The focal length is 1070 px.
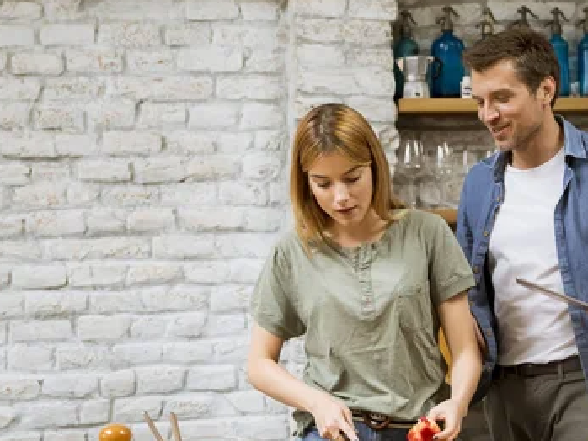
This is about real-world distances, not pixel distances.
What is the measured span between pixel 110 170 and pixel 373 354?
2.05 meters

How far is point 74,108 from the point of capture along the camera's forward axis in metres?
4.25

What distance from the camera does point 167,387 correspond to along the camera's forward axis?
426 cm

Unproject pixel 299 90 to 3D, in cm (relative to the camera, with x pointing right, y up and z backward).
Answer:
(2, 50, -408)

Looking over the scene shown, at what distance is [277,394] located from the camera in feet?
8.02

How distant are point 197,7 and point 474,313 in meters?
1.95

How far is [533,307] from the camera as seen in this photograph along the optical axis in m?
2.90

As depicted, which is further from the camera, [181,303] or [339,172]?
[181,303]

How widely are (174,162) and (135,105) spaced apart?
0.27 meters

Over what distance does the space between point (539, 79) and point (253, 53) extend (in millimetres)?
1684

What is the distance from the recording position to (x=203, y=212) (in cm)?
430

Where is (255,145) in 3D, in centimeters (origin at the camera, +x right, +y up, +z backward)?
(-15, 30, -433)

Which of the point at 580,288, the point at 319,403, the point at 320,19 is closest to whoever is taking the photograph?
the point at 319,403

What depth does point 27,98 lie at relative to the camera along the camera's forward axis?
4.23 meters

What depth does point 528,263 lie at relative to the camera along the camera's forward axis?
2928 mm

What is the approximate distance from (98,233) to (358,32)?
1277 mm

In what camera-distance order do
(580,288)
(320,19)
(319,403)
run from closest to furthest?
(319,403), (580,288), (320,19)

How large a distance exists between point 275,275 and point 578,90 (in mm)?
2258

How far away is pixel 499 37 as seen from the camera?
292cm

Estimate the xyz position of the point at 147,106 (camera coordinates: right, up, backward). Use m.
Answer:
(-0.58, 0.45, -4.29)

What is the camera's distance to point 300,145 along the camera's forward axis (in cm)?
246

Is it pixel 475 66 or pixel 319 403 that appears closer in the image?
pixel 319 403
